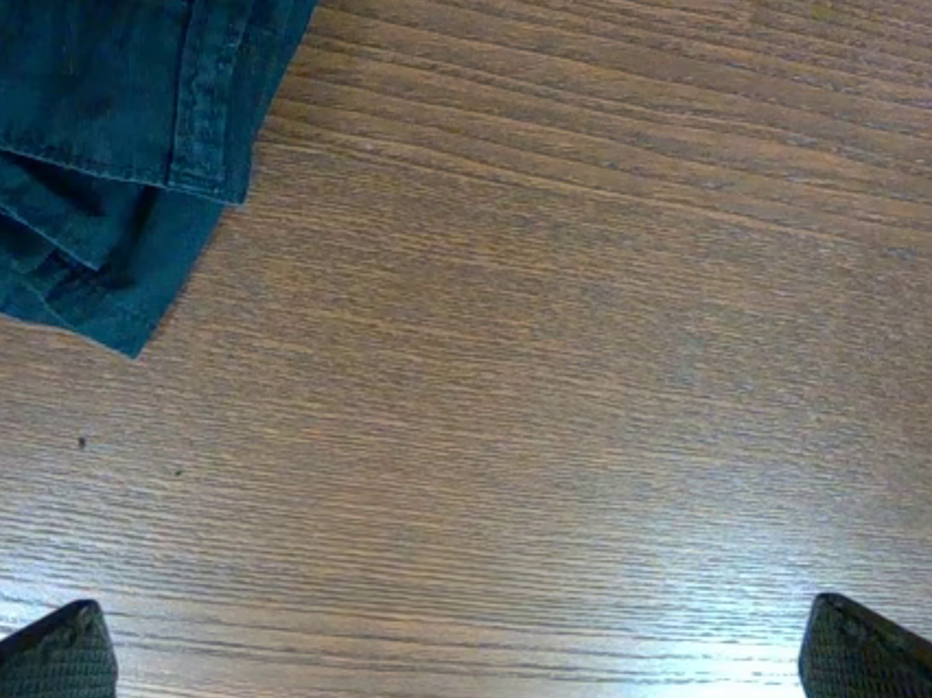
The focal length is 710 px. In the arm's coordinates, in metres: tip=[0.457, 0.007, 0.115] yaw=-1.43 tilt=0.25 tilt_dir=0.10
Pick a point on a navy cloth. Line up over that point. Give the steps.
Navy cloth: at (22, 141)
Going straight down, the gripper lands at: (455, 413)
Gap right in the picture: about -0.100 m
Gap up in the picture: about 0.073 m
Picture right, in the arm's axes = (cos(yaw), sin(yaw)) = (cos(-1.43), sin(-1.43)) = (0.140, -0.990)
Picture up, in the arm's axes = (-sin(yaw), cos(yaw)) = (0.990, 0.140)
Move = gap right * picture right + gap up * picture up = -0.100 * (0.140, -0.990) + 0.073 * (0.990, 0.140) = (0.058, 0.109) m
New position = tip + move = (0.457, 0.007) + (0.058, 0.109) = (0.515, 0.116) m
Length of the move = sqrt(0.058^2 + 0.109^2) = 0.123 m
Lined up before the move (within 0.02 m)? 0.123 >= 0.02, so no
